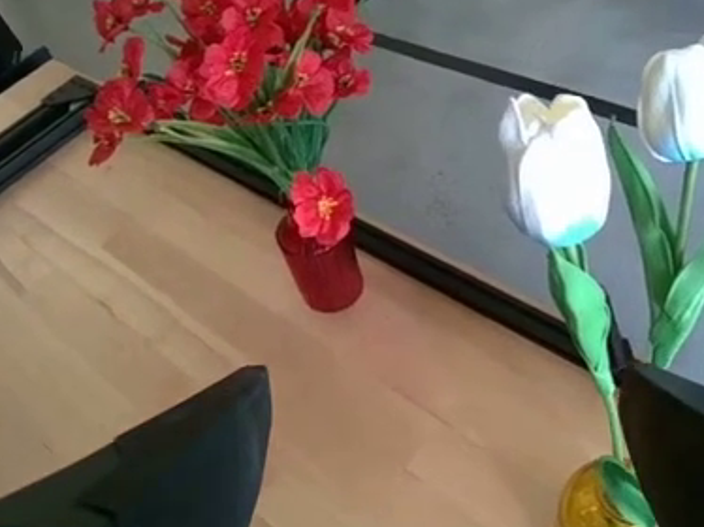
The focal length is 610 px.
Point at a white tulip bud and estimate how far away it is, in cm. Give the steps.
Pixel: (688, 95)
Endpoints: (670, 50), (699, 159)
Size in pixels = sqrt((699 - 670)^2 + (159 - 50)^2) = 113 px
Real size: about 4.4 cm
Distance from the camera = focal length * real size / size in pixels = 610 * 4.4 / 113 = 23.8 cm
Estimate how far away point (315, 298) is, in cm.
56.4
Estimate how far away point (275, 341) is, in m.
0.566
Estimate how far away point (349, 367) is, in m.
0.539
